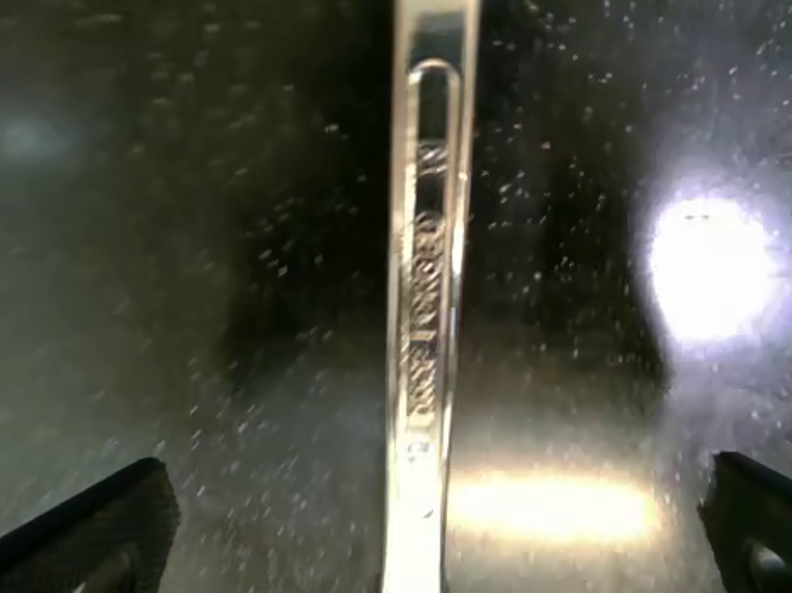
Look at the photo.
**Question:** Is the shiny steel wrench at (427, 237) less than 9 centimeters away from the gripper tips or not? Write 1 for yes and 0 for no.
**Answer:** 1

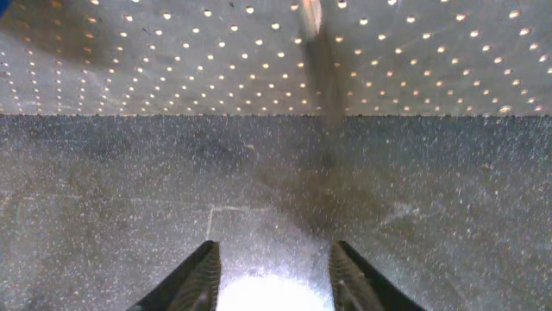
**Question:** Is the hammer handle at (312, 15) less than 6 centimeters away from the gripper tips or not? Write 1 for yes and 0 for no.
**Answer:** 0

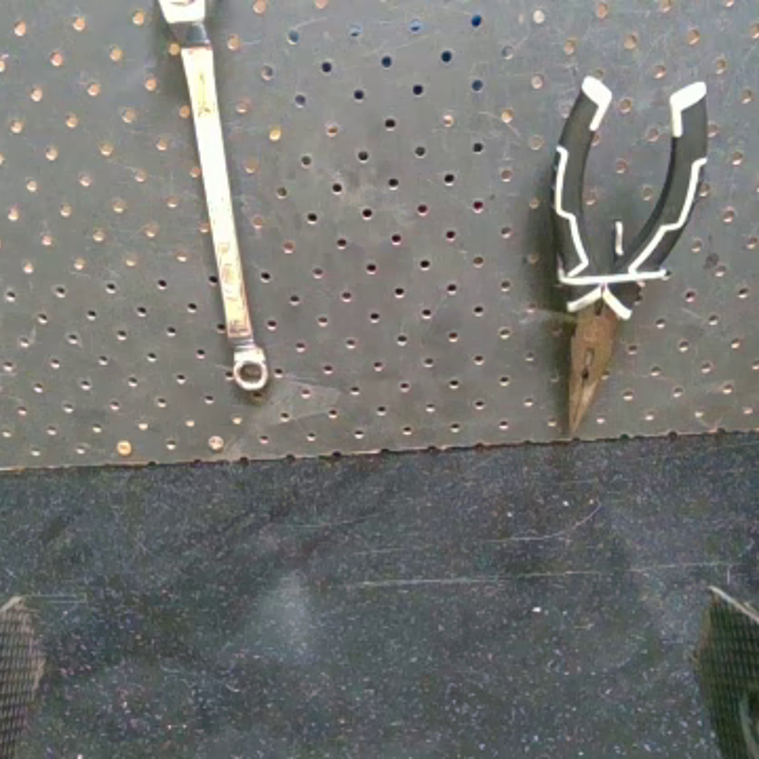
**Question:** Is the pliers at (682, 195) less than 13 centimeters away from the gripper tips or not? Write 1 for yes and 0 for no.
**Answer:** 0

